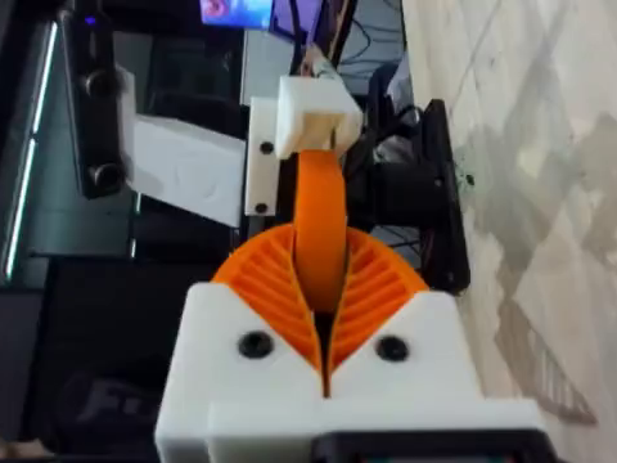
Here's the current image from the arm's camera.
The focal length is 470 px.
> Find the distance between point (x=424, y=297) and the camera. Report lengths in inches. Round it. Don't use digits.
six inches
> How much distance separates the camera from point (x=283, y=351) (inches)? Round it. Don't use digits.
five inches
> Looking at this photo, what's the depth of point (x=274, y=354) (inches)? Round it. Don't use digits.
five inches
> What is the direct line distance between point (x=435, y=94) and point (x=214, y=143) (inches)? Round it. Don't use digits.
twelve inches
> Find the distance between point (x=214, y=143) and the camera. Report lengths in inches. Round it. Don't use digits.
twelve inches
